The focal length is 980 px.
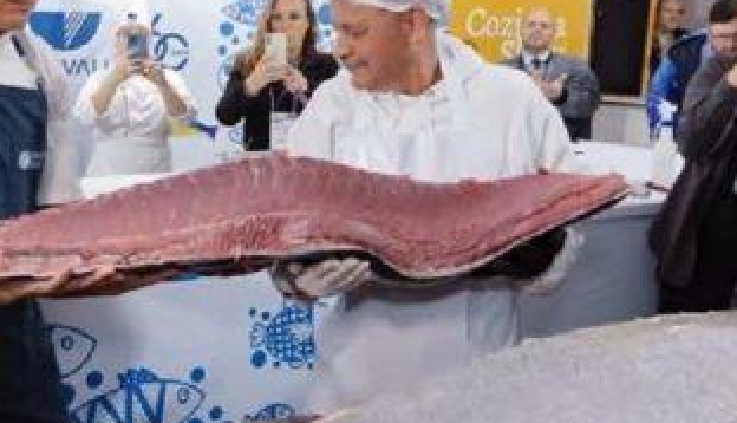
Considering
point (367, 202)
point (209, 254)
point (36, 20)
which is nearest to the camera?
point (209, 254)

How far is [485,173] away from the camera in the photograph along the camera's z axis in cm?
240

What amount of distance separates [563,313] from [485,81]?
1031 mm

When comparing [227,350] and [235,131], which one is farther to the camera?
[235,131]

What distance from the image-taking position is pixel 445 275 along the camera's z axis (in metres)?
1.89

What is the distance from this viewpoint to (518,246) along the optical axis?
2.00 meters

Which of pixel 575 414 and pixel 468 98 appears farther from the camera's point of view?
pixel 468 98

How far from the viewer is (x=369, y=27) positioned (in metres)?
2.30

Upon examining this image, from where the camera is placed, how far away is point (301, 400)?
9.57ft

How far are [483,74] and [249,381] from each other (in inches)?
42.6

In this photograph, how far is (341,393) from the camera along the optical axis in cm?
223

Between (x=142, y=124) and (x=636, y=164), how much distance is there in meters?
2.08

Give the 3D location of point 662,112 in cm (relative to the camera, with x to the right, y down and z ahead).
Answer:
(165, -56, 610)

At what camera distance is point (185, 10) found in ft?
16.2

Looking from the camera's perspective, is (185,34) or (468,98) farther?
(185,34)

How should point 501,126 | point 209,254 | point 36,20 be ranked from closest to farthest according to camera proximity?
point 209,254 < point 501,126 < point 36,20

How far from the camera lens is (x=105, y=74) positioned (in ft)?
13.1

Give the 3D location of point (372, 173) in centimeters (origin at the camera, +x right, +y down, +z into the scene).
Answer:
(0, -8, 209)

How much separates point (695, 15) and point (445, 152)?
27.3 ft

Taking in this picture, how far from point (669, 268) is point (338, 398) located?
4.41ft

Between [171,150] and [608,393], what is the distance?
412cm

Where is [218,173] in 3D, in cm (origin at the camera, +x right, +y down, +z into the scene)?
(-31, -8, 200)

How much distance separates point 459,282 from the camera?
2228 mm
